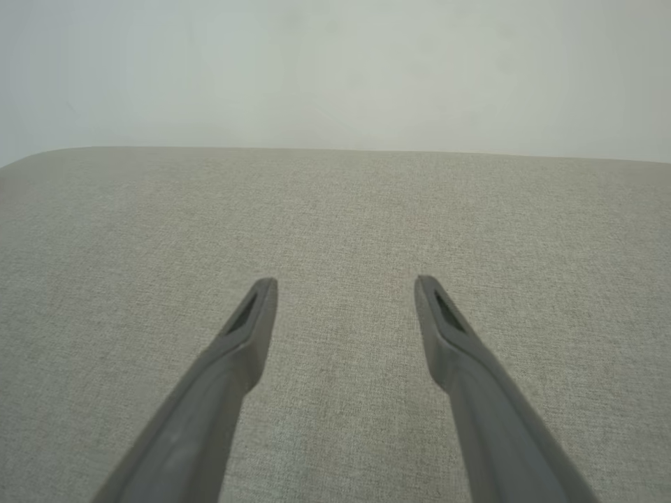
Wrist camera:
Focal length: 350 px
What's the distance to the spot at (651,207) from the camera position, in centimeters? about 29.7 centimeters
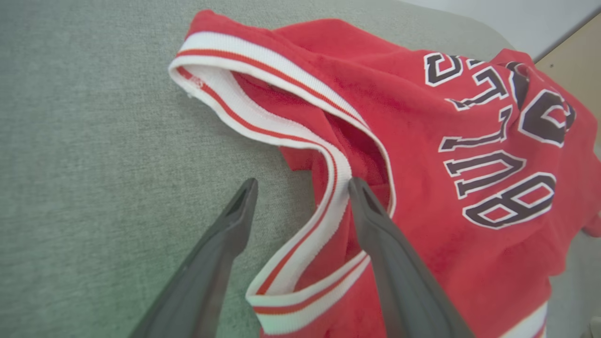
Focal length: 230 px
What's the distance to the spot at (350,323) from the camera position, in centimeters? about 10.5 centimeters
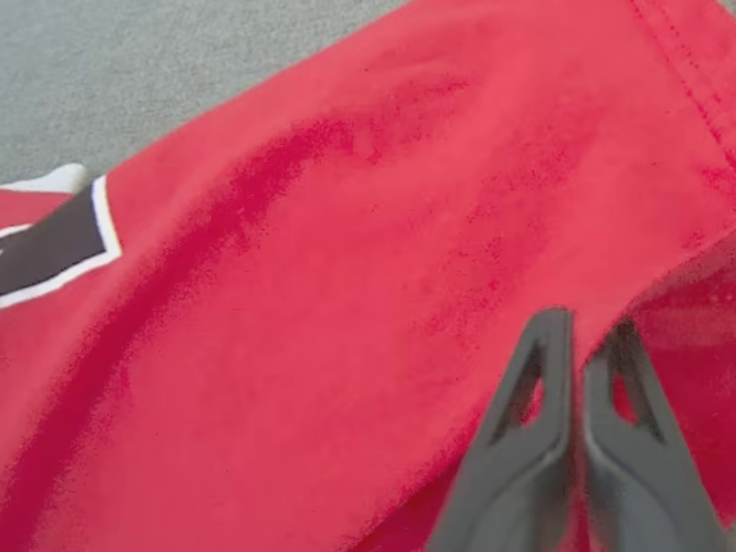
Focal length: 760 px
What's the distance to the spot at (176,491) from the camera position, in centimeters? about 16.5 centimeters
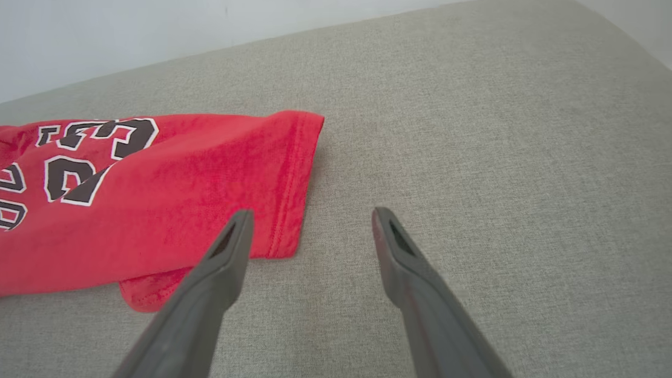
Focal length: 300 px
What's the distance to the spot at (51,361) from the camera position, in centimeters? about 18.8 centimeters
